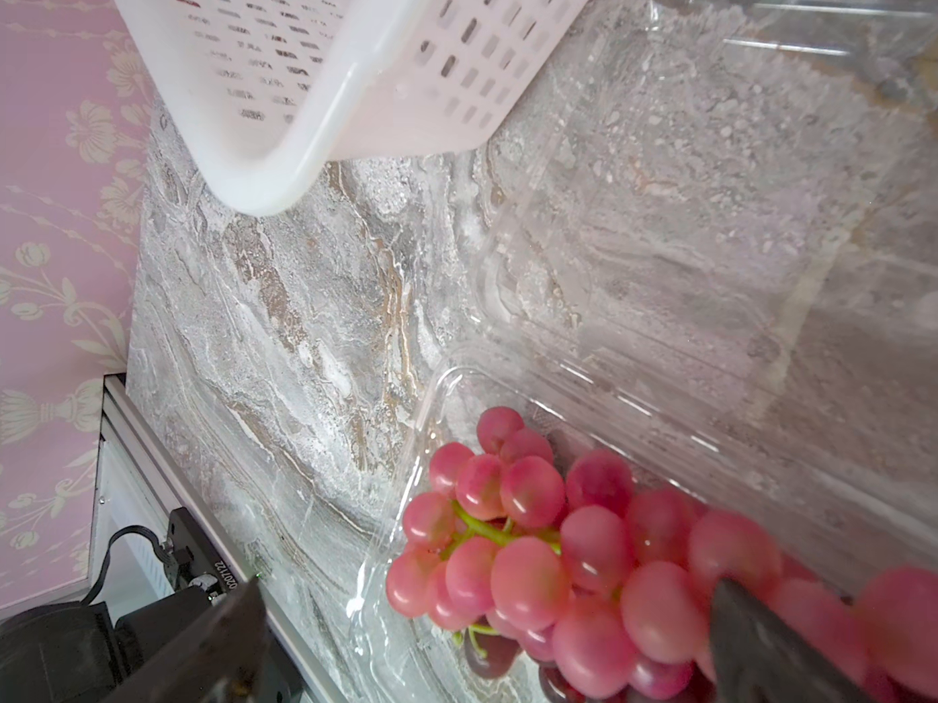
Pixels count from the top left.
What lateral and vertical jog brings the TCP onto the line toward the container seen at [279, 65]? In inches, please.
Approximately 3.0 in to the left and 4.0 in up.

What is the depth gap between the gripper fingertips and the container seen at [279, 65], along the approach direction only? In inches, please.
Roughly 5.3 in.

